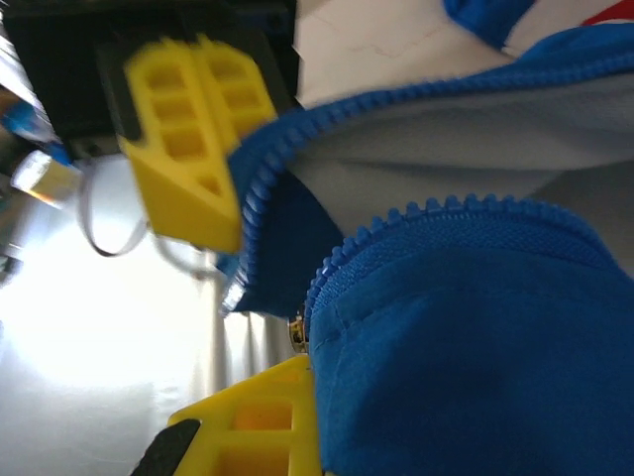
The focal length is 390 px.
Prompt: Given pixel column 115, row 43 and pixel column 72, row 188, return the one closer to the camera.
Response: Going with pixel column 115, row 43.

Prompt: Between pixel column 254, row 90 and pixel column 64, row 352, how far is it? No need to be exact.
Response: Around 50 centimetres.

Prompt: Between pixel column 64, row 352 and pixel column 464, row 216, which is further from where the shot was taken?
Response: Pixel column 64, row 352 lies farther out.

Prompt: If I'm looking through this camera, how far away is pixel column 254, row 90? No need to be exact.
Response: Close to 12 centimetres.

